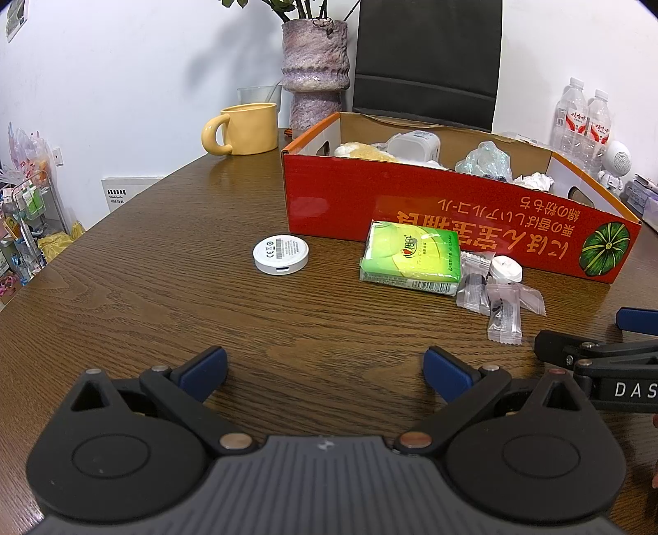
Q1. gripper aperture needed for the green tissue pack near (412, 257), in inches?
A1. 2.5 in

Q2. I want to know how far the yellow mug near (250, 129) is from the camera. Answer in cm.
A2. 43.4 cm

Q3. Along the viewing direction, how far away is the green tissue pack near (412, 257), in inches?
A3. 7.7 in

